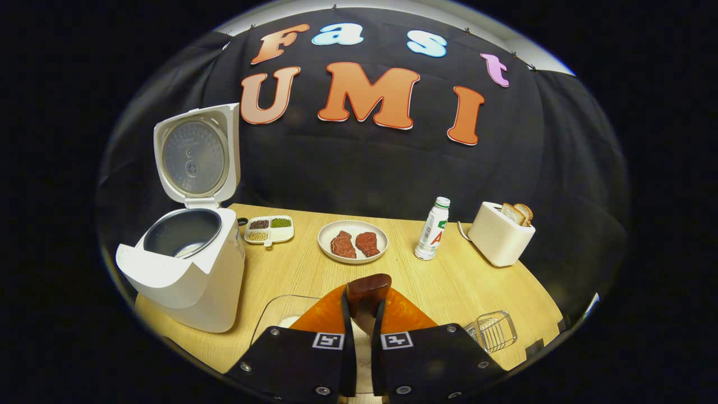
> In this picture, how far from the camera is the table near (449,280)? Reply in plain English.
Estimated at 382 millimetres.
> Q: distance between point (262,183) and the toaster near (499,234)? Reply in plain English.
Somewhere around 964 millimetres.
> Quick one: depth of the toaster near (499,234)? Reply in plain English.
Approximately 420 millimetres.
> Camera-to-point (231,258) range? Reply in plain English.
I'd estimate 254 millimetres.
